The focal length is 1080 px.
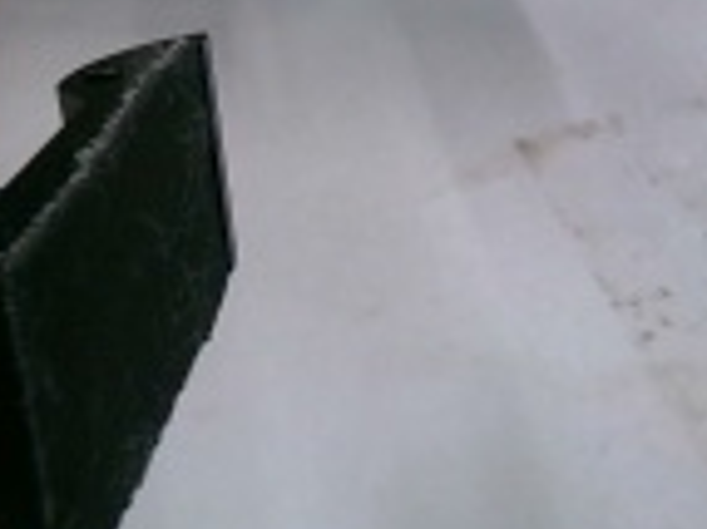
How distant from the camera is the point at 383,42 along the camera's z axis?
0.330 metres

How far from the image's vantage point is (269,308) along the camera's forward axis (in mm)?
257

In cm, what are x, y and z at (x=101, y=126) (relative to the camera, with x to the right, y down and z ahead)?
(-2.1, -1.2, 9.5)

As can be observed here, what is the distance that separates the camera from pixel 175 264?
0.106 m

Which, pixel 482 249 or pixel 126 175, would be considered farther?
pixel 482 249

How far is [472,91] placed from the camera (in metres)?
0.305

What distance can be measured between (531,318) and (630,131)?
7.2 centimetres

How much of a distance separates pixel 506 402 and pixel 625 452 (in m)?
0.027

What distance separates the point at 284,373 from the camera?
0.242 m

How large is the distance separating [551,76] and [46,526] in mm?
246

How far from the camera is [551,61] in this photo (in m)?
0.310

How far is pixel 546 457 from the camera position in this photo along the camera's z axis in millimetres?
216

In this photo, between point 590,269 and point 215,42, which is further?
point 215,42

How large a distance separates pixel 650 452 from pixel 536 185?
0.278 feet

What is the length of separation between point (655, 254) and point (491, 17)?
0.375 feet

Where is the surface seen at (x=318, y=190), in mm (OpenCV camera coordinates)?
(-8, -20, 284)

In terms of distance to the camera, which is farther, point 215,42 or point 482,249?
point 215,42

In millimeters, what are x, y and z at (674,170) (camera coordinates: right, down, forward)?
(83, -24, 269)

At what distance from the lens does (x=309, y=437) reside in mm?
229

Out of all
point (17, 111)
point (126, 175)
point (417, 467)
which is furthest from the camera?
point (17, 111)

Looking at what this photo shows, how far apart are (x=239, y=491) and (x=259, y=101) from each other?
0.430ft

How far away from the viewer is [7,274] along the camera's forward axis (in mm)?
77

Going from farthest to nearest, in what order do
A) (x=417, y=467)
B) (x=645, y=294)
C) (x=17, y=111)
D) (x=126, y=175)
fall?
(x=17, y=111), (x=645, y=294), (x=417, y=467), (x=126, y=175)
